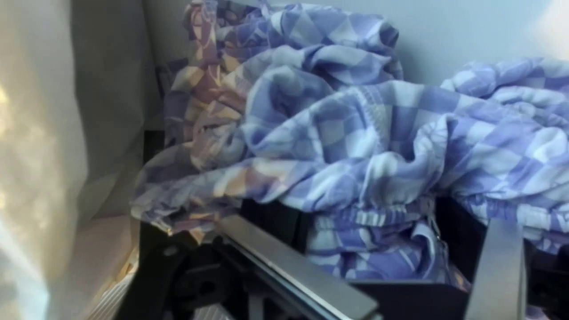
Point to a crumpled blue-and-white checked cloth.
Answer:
[346, 129]

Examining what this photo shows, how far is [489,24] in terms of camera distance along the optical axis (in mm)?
167

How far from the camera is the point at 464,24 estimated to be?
0.169 meters

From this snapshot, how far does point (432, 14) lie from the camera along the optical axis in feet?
0.560

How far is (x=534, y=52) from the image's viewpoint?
167 mm

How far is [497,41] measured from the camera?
16.9 centimetres

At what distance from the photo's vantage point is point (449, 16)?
16.9 centimetres

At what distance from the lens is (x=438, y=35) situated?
17.4 centimetres

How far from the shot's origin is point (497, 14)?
16.5cm
